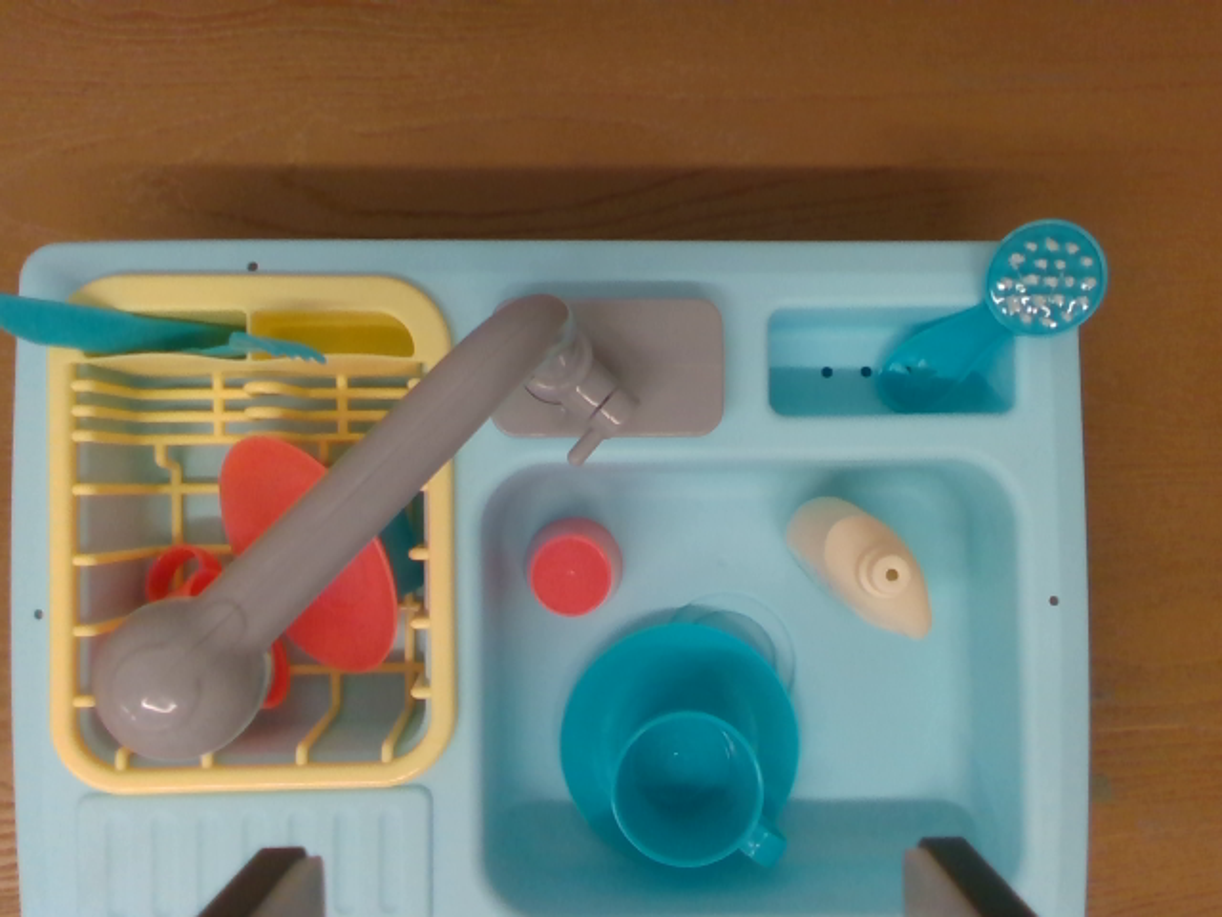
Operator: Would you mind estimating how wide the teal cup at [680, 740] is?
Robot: 3.8 in
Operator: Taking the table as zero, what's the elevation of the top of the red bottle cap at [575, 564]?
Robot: 3.6 in
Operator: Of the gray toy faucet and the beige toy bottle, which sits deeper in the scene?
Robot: The beige toy bottle
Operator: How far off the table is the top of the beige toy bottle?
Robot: 5.6 in
